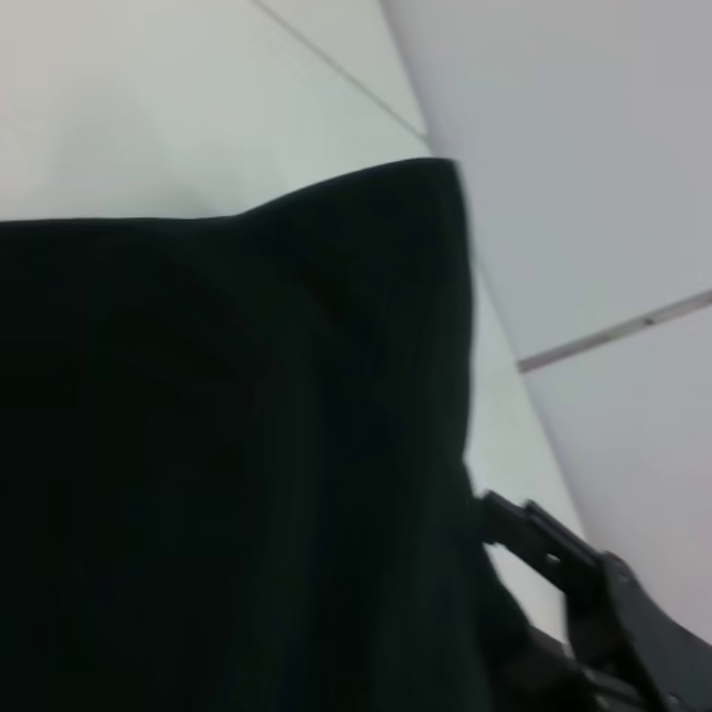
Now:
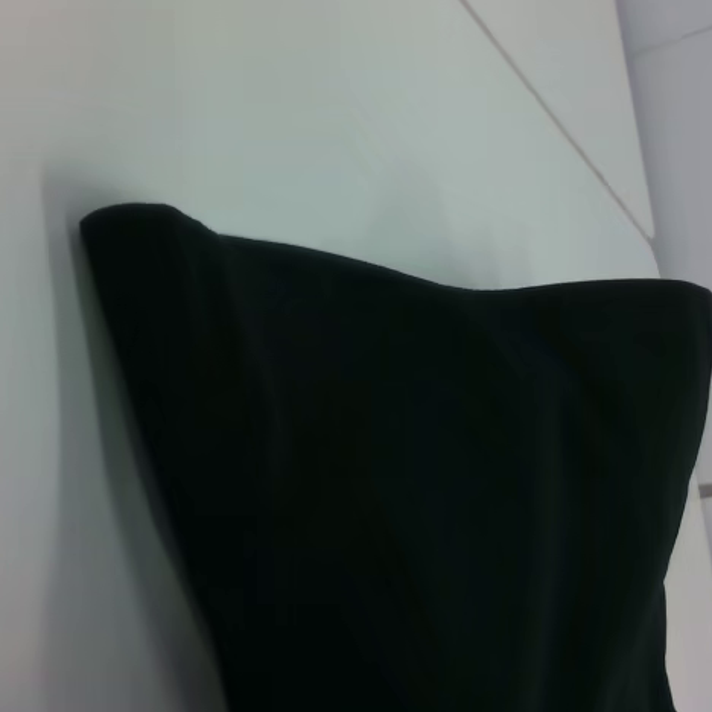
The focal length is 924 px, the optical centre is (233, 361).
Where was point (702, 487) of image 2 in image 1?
[521, 362]
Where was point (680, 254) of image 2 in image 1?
[455, 144]
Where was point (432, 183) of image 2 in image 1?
[153, 112]
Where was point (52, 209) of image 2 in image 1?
out of view
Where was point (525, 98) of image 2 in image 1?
[254, 14]
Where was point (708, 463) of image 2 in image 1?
[521, 338]
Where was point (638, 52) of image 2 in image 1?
out of view
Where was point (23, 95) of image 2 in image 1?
out of view
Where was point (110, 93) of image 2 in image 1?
out of view
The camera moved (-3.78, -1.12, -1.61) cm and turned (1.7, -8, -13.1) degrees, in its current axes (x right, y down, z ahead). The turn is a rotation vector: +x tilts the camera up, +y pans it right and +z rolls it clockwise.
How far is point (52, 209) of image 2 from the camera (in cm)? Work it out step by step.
Match in image 1: out of view, so can't triangulate
Estimated depth ≈ 17.9 cm
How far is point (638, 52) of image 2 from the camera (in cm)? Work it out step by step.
Match in image 1: out of view, so can't triangulate
Estimated depth ≈ 79.6 cm
